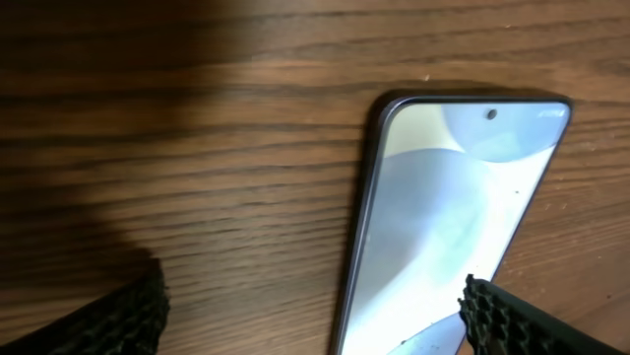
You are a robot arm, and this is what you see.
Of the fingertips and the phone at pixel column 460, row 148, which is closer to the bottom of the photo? the fingertips
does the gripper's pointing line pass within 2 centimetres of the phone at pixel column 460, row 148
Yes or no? no
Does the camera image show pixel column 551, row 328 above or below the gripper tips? below
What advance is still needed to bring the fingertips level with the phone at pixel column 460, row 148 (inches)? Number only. 1.0
